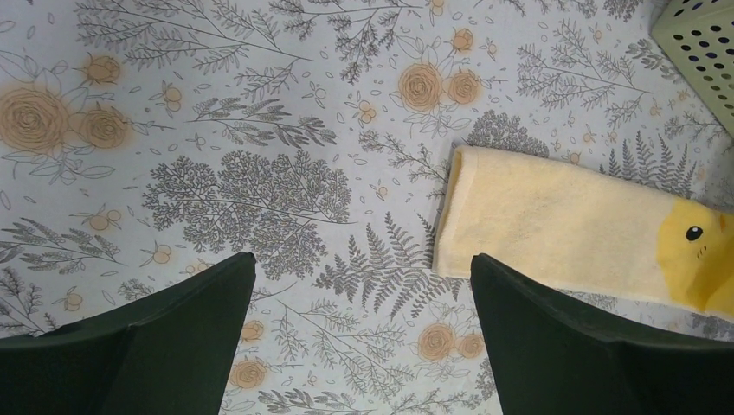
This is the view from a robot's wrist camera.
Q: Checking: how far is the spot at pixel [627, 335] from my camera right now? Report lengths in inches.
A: 2.7 in
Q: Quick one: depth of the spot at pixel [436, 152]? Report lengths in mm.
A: 328 mm
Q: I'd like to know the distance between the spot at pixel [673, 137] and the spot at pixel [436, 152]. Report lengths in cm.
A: 28.5 cm
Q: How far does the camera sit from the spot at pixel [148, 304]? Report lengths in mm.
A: 91 mm
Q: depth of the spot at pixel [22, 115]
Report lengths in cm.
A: 24.3 cm
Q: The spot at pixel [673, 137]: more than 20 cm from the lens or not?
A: yes
